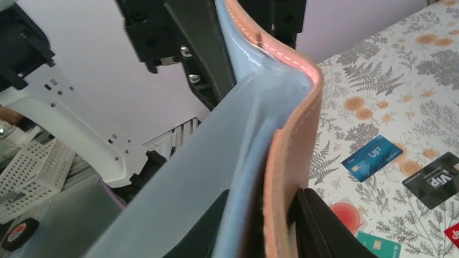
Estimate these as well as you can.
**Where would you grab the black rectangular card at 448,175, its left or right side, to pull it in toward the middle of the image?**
left

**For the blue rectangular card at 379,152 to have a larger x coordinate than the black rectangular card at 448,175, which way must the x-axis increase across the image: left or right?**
left

